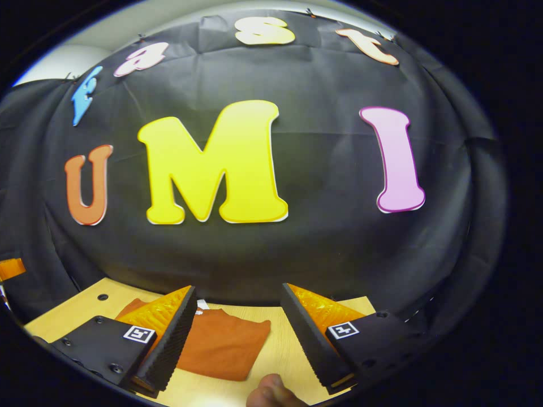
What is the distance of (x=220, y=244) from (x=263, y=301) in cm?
27.1

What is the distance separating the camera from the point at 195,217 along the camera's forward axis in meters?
0.371

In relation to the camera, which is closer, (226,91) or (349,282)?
(226,91)

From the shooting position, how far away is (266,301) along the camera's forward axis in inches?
18.89

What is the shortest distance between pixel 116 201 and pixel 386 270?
2.651ft

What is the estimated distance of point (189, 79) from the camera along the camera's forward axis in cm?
33.0

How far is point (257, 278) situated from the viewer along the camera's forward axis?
424mm

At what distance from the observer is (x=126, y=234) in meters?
0.365

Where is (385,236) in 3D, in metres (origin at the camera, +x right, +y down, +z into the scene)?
(0.311, 0.095, 0.413)

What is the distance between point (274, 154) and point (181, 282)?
46.3 cm

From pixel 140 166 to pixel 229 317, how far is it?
1.731ft

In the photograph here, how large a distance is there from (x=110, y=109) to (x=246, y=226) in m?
0.552

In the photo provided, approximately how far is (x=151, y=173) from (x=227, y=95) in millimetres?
282

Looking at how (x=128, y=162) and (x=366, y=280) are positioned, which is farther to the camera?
(x=366, y=280)

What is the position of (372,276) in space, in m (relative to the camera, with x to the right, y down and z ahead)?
(0.322, 0.244, 0.455)

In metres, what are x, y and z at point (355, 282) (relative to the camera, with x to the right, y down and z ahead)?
(0.264, 0.259, 0.459)

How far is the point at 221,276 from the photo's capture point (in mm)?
417

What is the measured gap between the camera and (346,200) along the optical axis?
0.387m

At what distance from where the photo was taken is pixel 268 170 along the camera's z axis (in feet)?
1.202

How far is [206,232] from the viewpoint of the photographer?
1.238 ft

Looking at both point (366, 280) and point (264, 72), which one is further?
point (366, 280)
